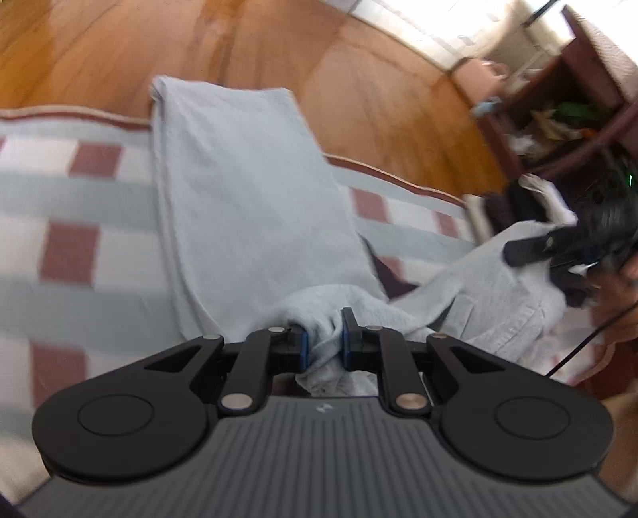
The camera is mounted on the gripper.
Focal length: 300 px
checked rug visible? yes
